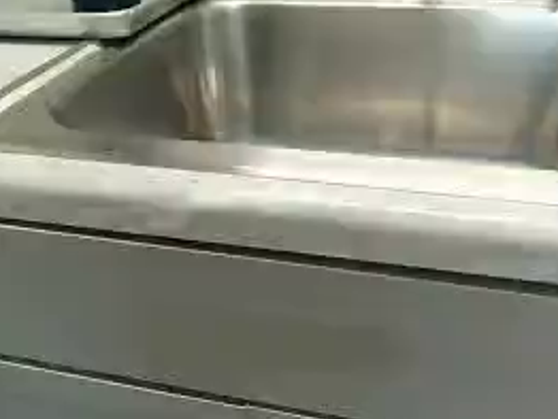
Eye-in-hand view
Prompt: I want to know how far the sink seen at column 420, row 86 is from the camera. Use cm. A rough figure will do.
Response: It's about 72 cm away.

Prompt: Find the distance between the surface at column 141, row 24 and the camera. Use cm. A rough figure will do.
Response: Roughly 59 cm.

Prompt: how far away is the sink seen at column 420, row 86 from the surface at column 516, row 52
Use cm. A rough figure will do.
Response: Looks like 11 cm.

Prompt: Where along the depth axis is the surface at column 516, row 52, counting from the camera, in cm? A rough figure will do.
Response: Around 68 cm.

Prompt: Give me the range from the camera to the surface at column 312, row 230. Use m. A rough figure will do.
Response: The depth is 0.31 m.

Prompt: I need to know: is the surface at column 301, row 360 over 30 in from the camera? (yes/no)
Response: no

